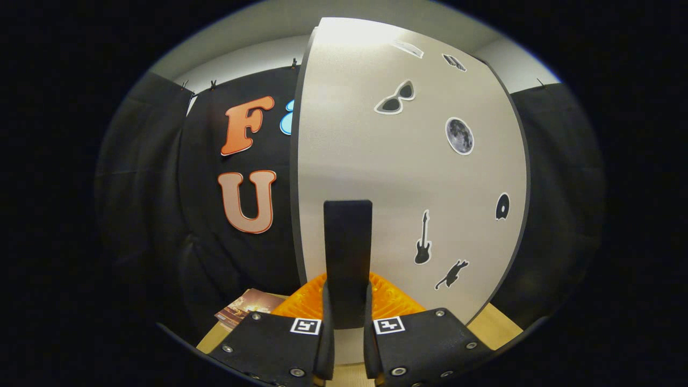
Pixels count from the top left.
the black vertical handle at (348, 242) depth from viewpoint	11.2 cm.
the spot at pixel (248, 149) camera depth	61.6 cm.
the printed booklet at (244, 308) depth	41.3 cm.
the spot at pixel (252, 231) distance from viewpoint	65.9 cm.
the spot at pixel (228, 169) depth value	62.1 cm.
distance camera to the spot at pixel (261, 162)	62.3 cm.
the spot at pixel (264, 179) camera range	62.8 cm.
